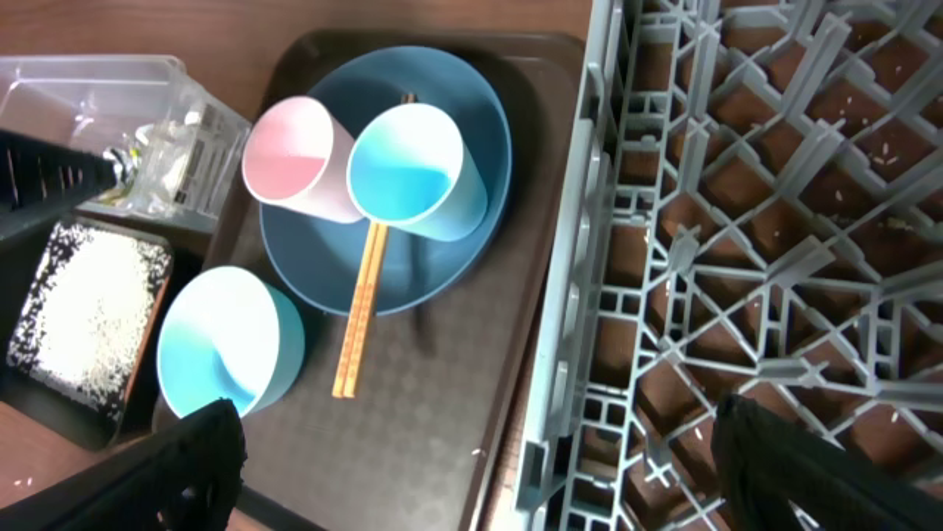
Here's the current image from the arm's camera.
which way does the light blue cup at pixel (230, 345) move in the image to get to the grey rack at pixel (634, 115), up or down?
up
To be placed on the grey rack at pixel (634, 115), does the brown serving tray at pixel (374, 462) have to go down or up in the frame?
up
For a robot that picked up the brown serving tray at pixel (374, 462), which way would it carry it to reach the grey rack at pixel (634, 115), left or right in the frame?
right
In this wrist-camera shot, is the light blue cup to the right or the left of the brown serving tray at pixel (374, 462)?
left
